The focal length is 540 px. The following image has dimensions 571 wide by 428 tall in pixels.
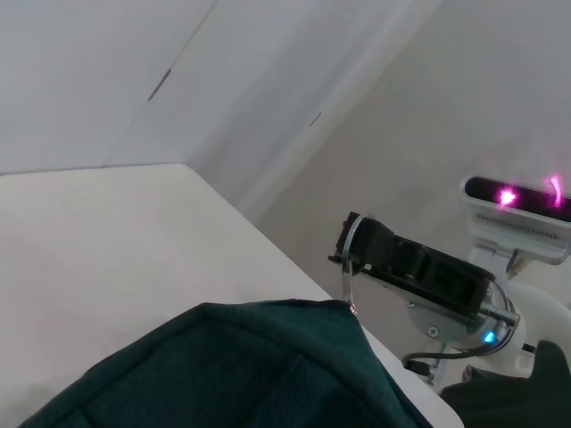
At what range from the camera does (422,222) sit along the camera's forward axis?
1713mm

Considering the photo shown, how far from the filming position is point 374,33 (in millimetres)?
1165

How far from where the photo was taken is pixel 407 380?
0.787 m

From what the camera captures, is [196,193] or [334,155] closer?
[196,193]

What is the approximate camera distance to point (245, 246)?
78.1 centimetres

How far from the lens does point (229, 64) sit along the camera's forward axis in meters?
0.710

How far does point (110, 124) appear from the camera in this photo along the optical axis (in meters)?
0.593

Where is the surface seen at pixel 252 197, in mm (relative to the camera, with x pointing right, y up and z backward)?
(-74, 50, -1438)

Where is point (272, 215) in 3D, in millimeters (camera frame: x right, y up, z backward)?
(-24, 3, -1796)

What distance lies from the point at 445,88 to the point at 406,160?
234 millimetres

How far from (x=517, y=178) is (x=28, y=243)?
1.479 m

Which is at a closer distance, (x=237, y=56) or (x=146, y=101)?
(x=146, y=101)

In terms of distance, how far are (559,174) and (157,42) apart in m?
1.406

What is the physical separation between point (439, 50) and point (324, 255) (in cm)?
72.0

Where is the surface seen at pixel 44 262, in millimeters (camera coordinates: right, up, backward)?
(-199, -39, -463)

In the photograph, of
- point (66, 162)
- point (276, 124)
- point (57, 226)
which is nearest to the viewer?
point (57, 226)

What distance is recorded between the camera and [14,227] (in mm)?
471

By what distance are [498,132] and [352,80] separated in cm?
53.4

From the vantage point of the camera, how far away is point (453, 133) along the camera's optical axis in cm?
162.7

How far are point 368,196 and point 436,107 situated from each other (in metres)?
0.334

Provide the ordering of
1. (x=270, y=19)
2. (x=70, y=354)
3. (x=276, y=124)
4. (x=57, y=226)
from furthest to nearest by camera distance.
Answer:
1. (x=276, y=124)
2. (x=270, y=19)
3. (x=57, y=226)
4. (x=70, y=354)

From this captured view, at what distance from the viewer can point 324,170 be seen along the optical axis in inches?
67.86

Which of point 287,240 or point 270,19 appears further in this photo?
point 287,240
